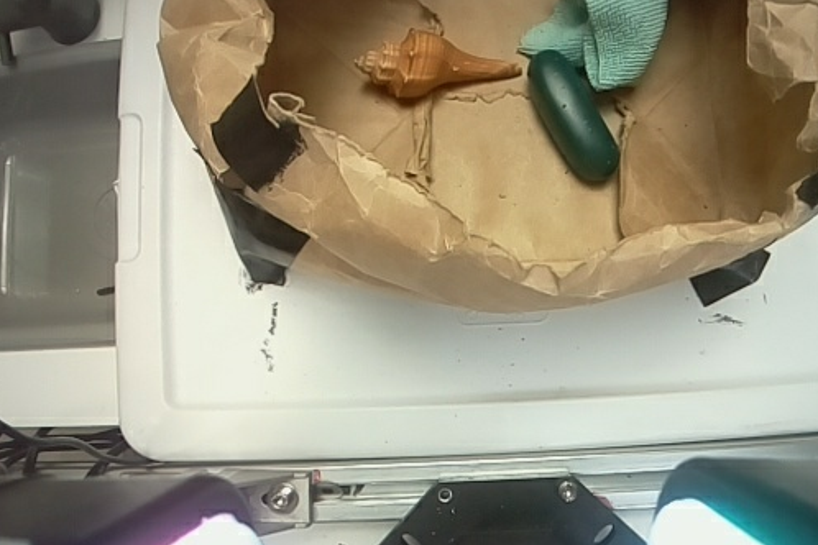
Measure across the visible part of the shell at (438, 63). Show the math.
Physical size ~ 2.8 cm
Opposite edges: (430, 30), (444, 88)
Size in the image = sqrt((444 - 430)**2 + (88 - 30)**2) = 60 px
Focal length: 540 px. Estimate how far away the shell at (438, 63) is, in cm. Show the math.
Depth = focal length * physical size / size in the image = 540 * 2.8 / 60 = 25.2 cm
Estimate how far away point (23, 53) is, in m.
0.315
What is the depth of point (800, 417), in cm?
27.4
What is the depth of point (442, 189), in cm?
28.6
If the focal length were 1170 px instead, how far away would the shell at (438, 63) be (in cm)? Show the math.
Depth = focal length * physical size / size in the image = 1170 * 2.8 / 60 = 54.6 cm
